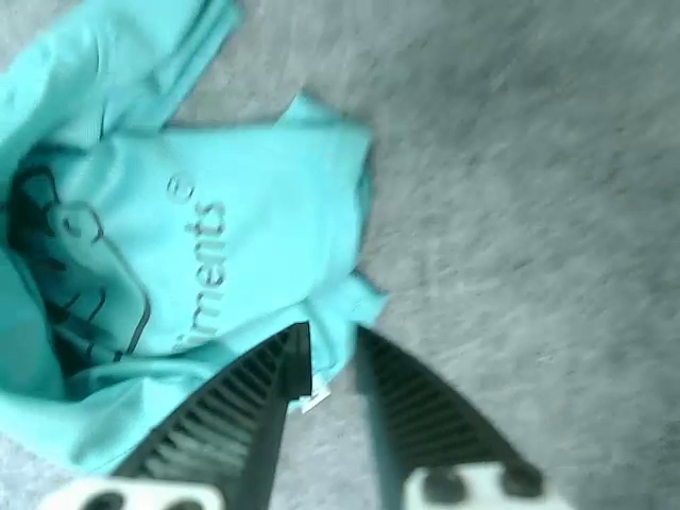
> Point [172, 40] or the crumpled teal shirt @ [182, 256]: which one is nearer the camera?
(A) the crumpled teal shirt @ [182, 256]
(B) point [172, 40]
B
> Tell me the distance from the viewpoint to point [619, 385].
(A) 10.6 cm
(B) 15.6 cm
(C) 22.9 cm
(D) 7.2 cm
C
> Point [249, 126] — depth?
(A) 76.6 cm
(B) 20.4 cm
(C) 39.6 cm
B
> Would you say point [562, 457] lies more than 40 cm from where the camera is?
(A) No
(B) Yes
A
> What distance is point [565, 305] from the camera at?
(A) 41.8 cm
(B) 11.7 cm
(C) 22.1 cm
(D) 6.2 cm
C
